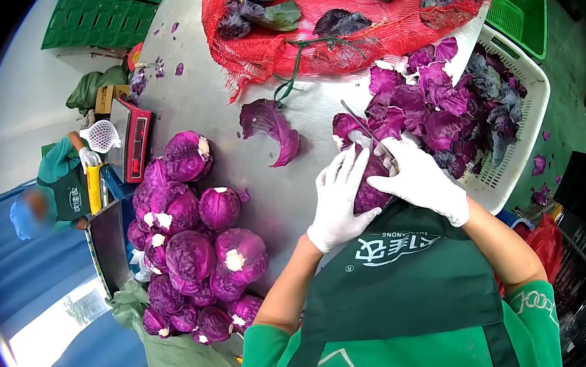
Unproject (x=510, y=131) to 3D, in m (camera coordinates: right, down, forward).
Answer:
(0.754, -0.209, 0.492)

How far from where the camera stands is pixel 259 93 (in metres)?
0.482

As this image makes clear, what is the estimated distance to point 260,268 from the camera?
1.558 ft

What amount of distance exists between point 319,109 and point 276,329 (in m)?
0.404

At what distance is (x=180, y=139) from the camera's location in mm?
473

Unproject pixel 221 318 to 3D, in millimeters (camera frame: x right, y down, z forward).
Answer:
(-209, 366, 515)

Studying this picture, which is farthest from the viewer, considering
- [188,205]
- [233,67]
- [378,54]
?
[188,205]

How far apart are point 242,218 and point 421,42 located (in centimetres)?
56.2

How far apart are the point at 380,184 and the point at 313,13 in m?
0.376

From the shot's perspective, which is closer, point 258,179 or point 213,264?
point 213,264

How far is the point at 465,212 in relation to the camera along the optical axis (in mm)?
209

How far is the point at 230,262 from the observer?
44.9 cm

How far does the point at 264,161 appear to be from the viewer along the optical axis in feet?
1.692

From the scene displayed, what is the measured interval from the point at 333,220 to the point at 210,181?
1.293 ft

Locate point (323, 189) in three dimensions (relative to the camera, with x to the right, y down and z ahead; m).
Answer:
(0.048, 0.009, 0.355)

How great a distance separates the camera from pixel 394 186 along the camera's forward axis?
27.0cm

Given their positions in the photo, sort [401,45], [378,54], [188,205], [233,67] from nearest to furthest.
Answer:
1. [401,45]
2. [378,54]
3. [233,67]
4. [188,205]

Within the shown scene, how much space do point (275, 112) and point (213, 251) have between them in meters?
0.328

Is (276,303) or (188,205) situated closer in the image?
(276,303)

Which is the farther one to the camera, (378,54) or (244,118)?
(244,118)

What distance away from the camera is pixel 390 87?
0.336 meters

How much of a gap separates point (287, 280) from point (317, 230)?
0.097m

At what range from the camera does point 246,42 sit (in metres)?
0.375
